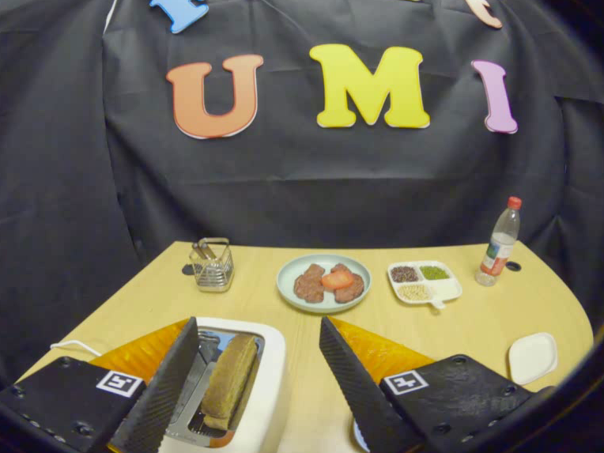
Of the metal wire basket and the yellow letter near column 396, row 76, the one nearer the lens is the metal wire basket.
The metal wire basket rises 136 mm from the table.
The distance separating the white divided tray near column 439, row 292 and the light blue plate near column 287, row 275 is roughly 346 mm.
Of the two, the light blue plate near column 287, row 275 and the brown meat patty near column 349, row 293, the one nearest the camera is the brown meat patty.
